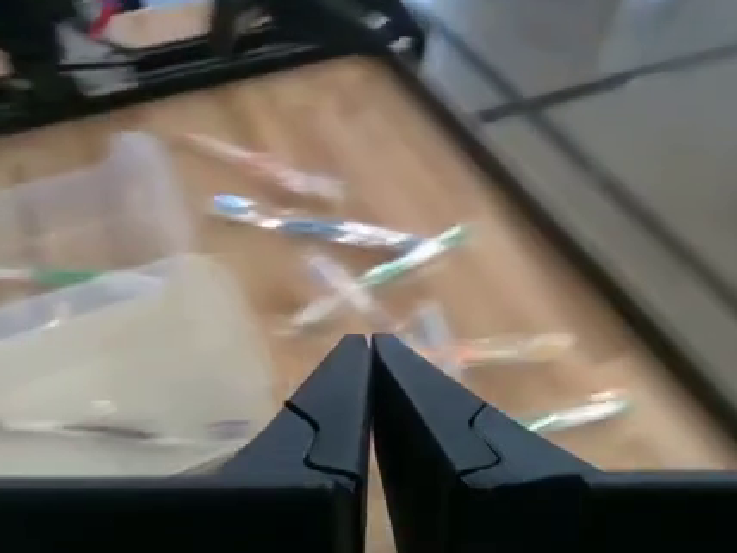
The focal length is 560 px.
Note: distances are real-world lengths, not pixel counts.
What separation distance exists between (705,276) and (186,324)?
170.3 cm

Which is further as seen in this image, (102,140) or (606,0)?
(606,0)

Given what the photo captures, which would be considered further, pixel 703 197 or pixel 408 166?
pixel 703 197

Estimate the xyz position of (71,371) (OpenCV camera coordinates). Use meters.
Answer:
(-0.211, 0.067, 0.384)

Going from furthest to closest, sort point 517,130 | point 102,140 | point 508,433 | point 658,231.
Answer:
point 517,130 > point 658,231 > point 102,140 > point 508,433

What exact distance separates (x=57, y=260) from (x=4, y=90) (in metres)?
0.23

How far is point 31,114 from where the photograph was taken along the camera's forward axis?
1.734 feet

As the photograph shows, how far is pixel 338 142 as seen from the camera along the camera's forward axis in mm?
576

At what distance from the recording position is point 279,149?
1.831ft

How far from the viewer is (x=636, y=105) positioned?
220.2cm

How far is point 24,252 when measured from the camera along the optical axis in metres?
0.45

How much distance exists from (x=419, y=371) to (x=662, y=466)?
1.279 feet

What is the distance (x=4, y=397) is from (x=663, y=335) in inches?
19.28

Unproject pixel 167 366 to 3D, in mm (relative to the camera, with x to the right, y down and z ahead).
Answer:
(-146, 65, 399)

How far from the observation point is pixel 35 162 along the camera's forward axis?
0.51 meters

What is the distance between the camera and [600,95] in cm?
222.1

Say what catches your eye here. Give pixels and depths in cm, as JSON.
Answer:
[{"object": "trays", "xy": [28, 312], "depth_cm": 35.1}]

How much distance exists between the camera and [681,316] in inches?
62.89
